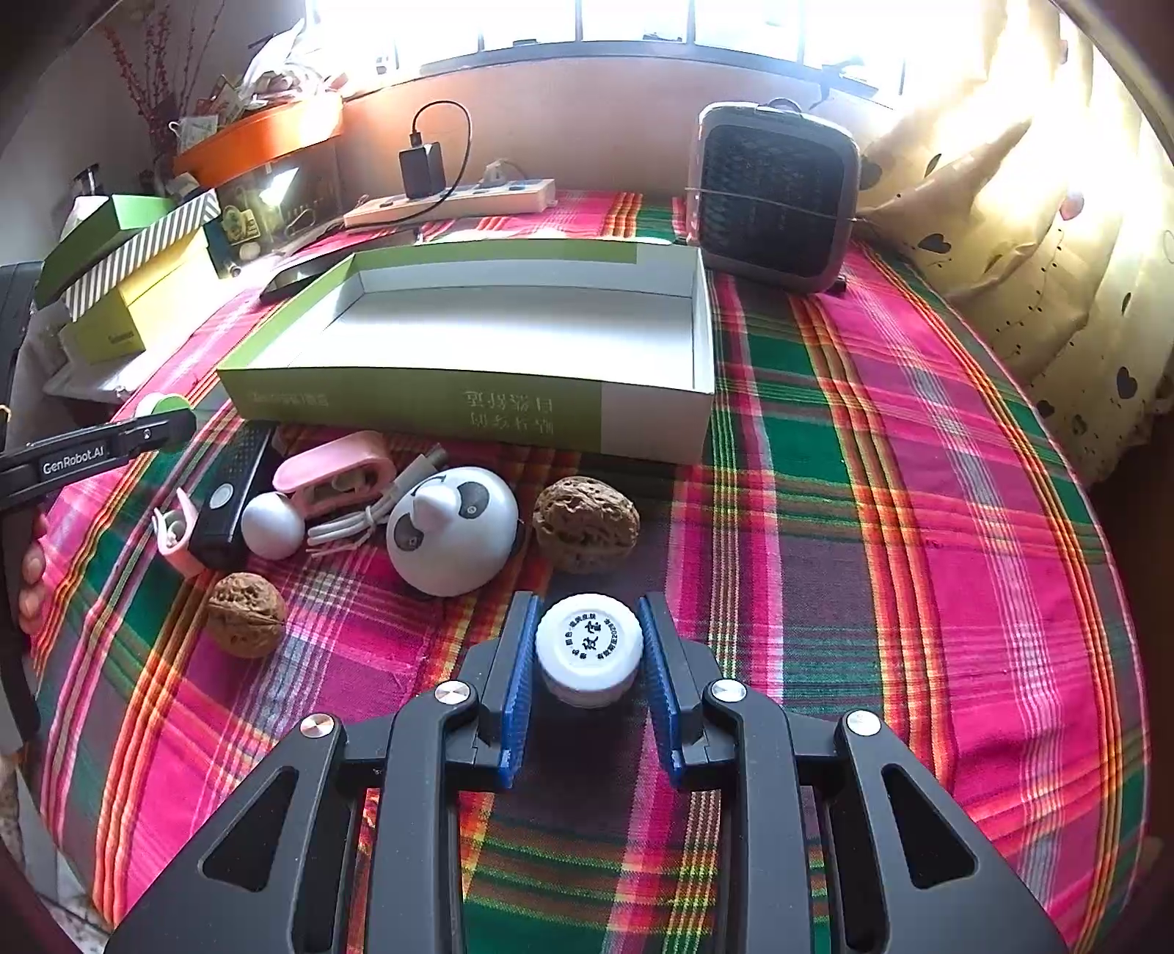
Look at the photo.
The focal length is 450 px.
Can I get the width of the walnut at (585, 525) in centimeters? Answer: 3.1
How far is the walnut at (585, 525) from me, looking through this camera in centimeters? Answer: 12.7
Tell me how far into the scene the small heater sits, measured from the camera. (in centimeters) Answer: 22.1
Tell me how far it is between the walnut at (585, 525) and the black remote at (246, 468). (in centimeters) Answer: 14.2
